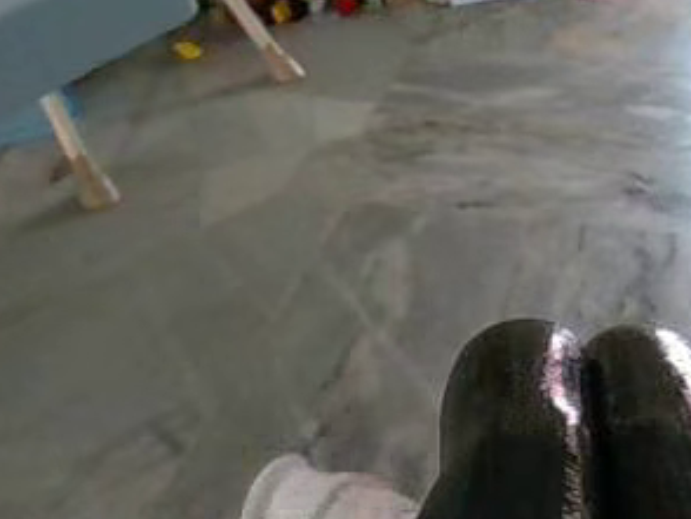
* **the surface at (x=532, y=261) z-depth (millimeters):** 1348
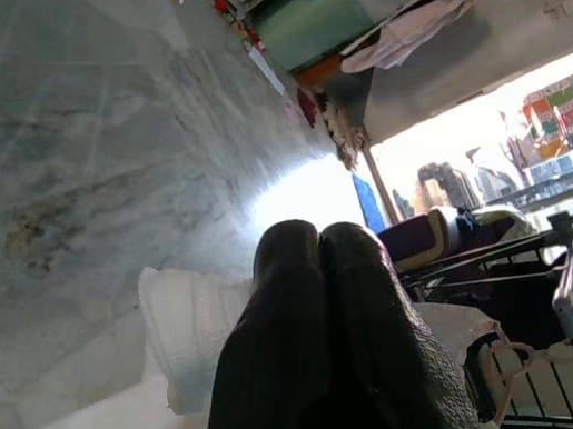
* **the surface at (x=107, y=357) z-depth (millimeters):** 911
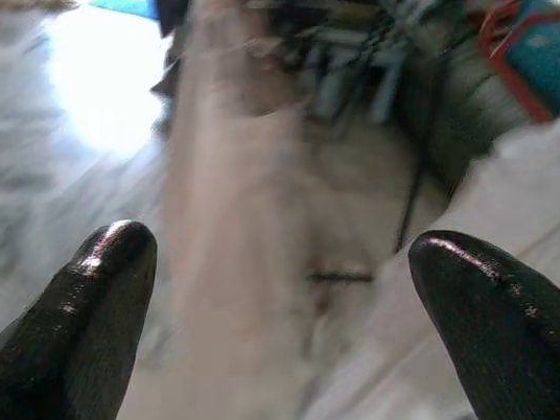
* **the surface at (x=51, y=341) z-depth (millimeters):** 60
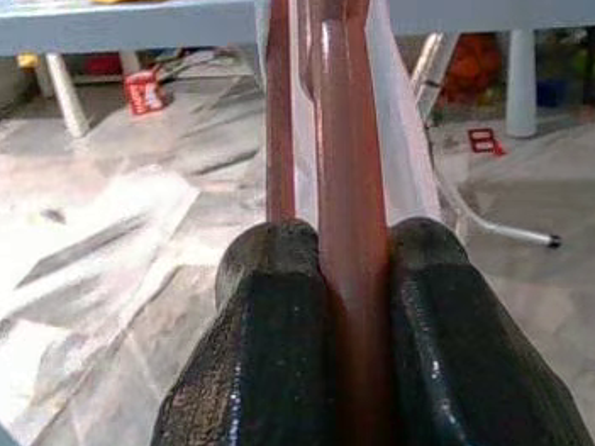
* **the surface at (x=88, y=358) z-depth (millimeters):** 1345
